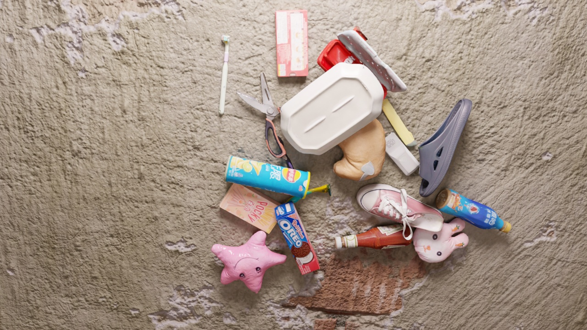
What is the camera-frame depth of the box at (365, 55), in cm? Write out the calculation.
Opposite edges: (335, 39), (384, 96)
True size across the view ≈ 17.5 cm
Apparent size = √((384 - 335)² + (96 - 39)²) = 75 px
Focal length ≈ 420 px
Depth = focal length · true size / apparent size = 420 · 17.5 / 75 = 98.0 cm
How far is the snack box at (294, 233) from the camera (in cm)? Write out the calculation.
Opposite edges: (281, 204), (311, 272)
True size across the view ≈ 19.8 cm
Apparent size = √((311 - 281)² + (272 - 204)²) = 74 px
Depth = focal length · true size / apparent size = 420 · 19.8 / 74 = 112.4 cm
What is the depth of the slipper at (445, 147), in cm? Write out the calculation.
Opposite edges: (461, 99), (422, 196)
True size across the view ≈ 26.7 cm
Apparent size = √((461 - 422)² + (196 - 99)²) = 105 px
Depth = focal length · true size / apparent size = 420 · 26.7 / 105 = 106.8 cm
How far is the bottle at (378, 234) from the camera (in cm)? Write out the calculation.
Opposite edges: (336, 248), (411, 239)
True size across the view ≈ 20.8 cm
Apparent size = √((411 - 336)² + (248 - 239)²) = 76 px
Depth = focal length · true size / apparent size = 420 · 20.8 / 76 = 114.9 cm
